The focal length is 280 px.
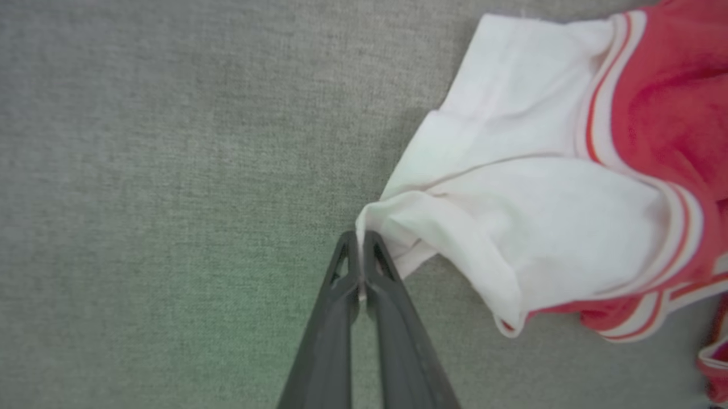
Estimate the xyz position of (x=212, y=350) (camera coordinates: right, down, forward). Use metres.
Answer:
(-0.059, 0.061, 0.108)

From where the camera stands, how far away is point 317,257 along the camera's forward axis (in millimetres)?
107

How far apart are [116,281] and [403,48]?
0.445ft

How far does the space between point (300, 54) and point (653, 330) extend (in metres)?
0.182

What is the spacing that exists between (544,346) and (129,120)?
192mm

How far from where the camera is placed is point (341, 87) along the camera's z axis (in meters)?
0.100

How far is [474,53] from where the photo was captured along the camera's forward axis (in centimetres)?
10.1

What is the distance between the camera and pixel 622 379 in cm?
13.4

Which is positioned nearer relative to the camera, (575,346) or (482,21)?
(482,21)

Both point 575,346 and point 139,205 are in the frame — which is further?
point 575,346

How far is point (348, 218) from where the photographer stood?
10.6 centimetres

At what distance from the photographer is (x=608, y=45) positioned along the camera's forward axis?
0.102m

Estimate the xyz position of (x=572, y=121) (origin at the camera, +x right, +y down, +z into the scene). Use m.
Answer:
(0.080, -0.029, 0.104)

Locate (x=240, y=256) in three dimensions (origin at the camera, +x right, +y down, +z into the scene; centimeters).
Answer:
(-4.5, 2.2, 10.4)

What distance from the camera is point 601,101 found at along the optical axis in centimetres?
10.2

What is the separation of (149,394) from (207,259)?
6.4 cm

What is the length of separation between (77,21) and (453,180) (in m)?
0.143

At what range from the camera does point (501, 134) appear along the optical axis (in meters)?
0.100

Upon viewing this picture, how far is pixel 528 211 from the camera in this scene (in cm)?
9.8

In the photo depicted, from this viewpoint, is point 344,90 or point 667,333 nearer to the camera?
point 344,90

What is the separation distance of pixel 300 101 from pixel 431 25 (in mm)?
56
